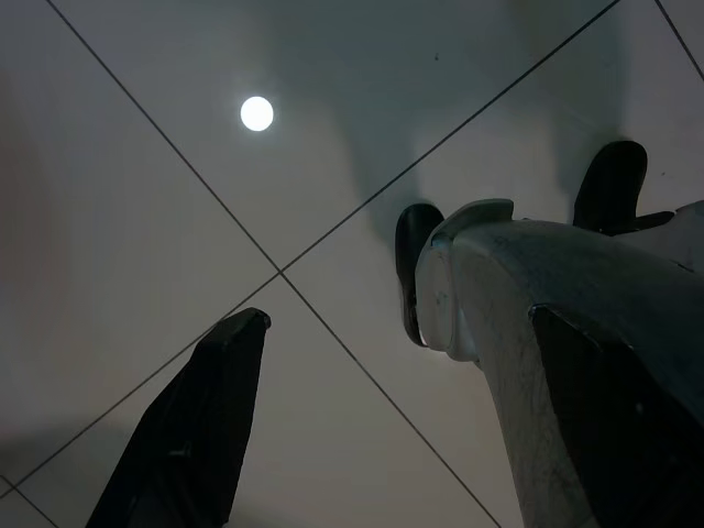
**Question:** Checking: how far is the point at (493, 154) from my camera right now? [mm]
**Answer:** 573 mm

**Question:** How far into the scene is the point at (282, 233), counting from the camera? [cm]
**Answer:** 60.7 cm

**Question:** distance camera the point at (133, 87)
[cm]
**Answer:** 56.2 cm

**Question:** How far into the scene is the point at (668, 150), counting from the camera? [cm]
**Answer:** 56.4 cm

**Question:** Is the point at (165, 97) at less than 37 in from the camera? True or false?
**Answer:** true

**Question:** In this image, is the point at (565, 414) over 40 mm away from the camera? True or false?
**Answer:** true

